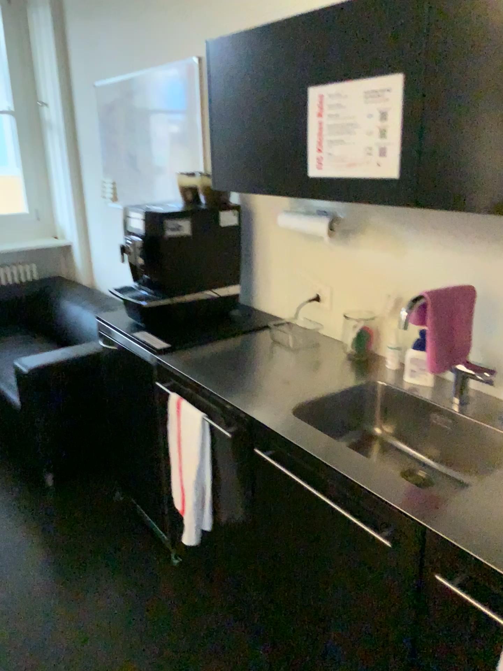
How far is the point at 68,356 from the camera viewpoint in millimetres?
2621

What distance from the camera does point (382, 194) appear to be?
129cm

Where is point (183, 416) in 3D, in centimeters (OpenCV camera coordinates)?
(-21, 27, 172)

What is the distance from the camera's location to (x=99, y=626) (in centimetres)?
194

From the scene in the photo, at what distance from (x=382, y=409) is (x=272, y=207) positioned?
95cm

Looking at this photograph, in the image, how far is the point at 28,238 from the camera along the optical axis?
433cm

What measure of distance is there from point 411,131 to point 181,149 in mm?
1683

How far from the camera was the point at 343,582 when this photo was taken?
129 cm

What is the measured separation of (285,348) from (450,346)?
2.29ft

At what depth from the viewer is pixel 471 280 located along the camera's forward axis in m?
1.53

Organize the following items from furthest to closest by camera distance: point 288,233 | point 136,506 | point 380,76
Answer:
point 136,506
point 288,233
point 380,76

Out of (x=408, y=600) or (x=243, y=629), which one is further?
(x=243, y=629)

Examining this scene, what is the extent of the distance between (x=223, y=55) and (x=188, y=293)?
861 mm

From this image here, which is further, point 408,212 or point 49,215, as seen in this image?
point 49,215

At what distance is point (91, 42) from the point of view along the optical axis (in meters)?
3.36

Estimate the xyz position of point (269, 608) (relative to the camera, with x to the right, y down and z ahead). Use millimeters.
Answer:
(57, 819, 1632)

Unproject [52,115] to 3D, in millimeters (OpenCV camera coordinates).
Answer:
(-1435, -1542, 4043)

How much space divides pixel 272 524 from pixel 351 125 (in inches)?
41.4

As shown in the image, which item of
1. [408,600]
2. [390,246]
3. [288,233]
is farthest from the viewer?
[288,233]

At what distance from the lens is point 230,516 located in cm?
175

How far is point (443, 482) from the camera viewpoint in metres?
1.51

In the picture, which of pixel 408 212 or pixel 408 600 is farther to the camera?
pixel 408 212

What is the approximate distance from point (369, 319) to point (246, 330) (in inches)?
21.1
